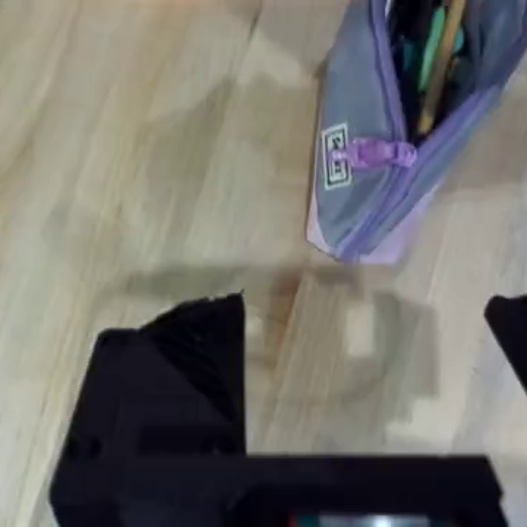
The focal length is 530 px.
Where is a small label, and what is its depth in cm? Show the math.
Position in the image: (335, 133)
Edges: (334, 127), (338, 187)
Size in pixels = √((338 - 334)² + (187 - 127)²) = 60 px
True size ≈ 4.0 cm
Depth = focal length × true size / size in pixels = 530 × 4.0 / 60 = 35.3 cm
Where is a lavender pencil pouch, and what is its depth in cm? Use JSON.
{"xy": [382, 169], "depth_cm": 31.6}
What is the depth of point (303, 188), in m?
0.40
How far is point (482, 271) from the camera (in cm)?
39.2
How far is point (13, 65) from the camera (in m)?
0.41
